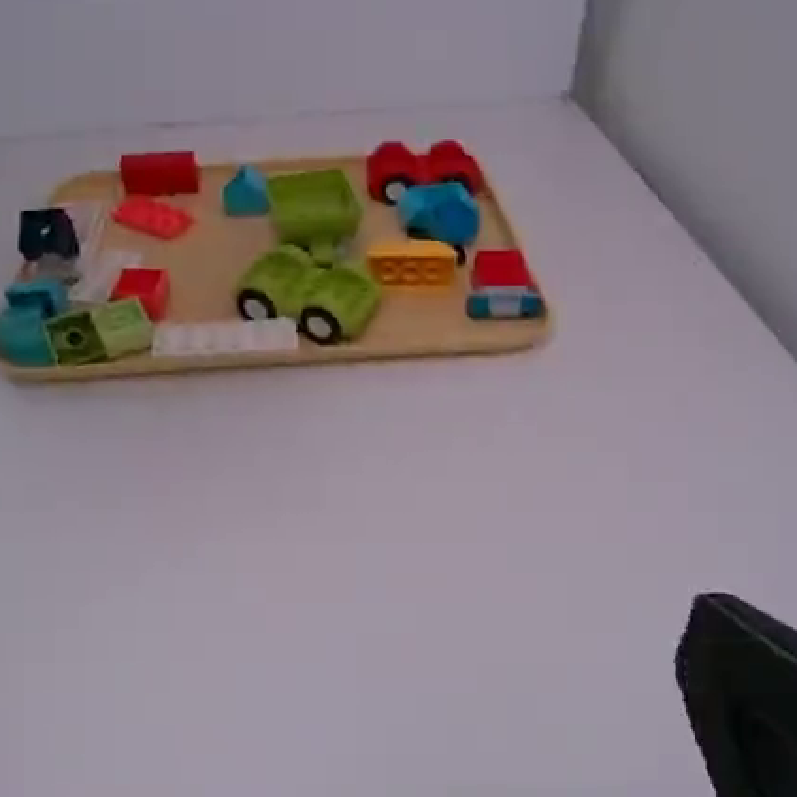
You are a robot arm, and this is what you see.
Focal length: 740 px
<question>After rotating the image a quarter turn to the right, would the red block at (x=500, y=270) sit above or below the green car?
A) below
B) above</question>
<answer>A</answer>
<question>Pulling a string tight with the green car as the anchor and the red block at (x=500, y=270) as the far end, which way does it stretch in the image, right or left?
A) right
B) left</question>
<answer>A</answer>
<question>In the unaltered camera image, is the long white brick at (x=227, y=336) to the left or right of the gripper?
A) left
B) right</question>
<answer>A</answer>
